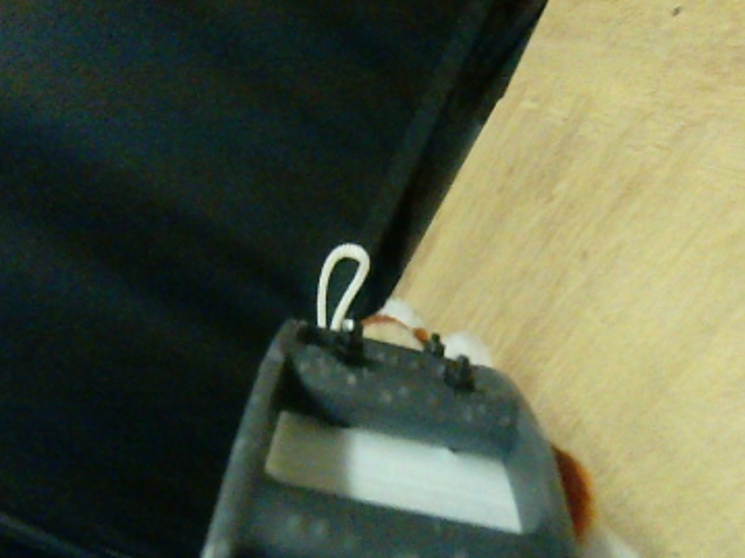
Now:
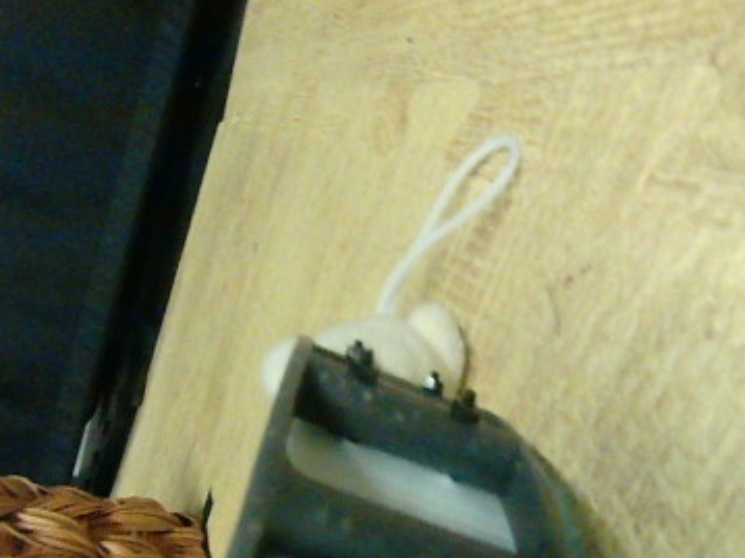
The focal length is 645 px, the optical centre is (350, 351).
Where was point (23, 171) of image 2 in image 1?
[320, 120]
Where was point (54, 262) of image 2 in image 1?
[328, 206]
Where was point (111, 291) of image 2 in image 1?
[368, 239]
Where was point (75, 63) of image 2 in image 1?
[384, 22]
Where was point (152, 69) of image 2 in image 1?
[448, 34]
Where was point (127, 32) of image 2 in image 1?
out of view
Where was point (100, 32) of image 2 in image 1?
out of view
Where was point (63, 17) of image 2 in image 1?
out of view
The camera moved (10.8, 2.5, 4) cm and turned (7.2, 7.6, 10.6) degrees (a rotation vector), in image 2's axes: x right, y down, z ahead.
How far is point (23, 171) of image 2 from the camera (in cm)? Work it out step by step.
Same point in image 1: (320, 120)
Lens distortion: too large to triangulate
Estimated depth ~ 44.2 cm
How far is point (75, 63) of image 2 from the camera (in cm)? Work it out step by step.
Same point in image 1: (384, 22)
Lens distortion: too large to triangulate
Estimated depth ~ 44.3 cm
